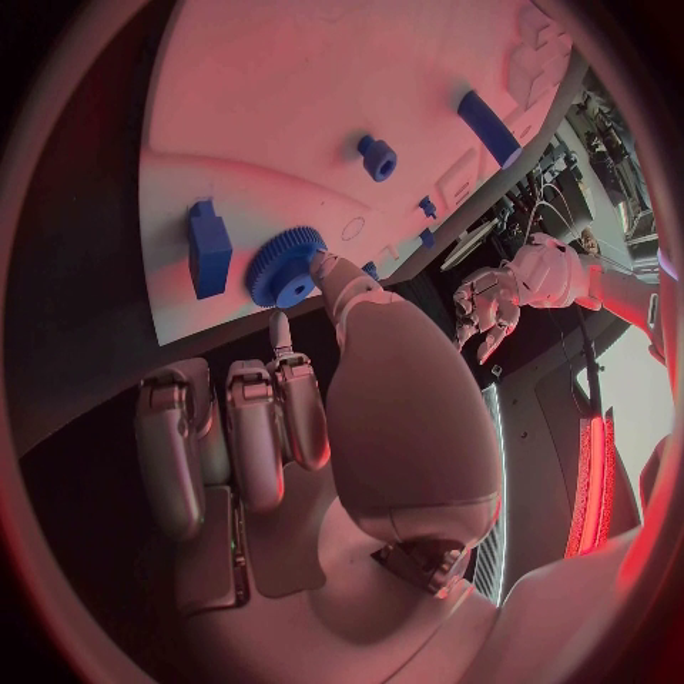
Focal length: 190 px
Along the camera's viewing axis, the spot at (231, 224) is 3 inches out.
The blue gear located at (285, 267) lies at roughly 5 inches from the camera.
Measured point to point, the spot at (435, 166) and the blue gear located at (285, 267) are 6 inches apart.
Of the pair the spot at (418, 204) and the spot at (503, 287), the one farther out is the spot at (503, 287).
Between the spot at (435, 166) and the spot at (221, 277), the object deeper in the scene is the spot at (435, 166).
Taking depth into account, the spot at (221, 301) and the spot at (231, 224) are 2 inches apart.
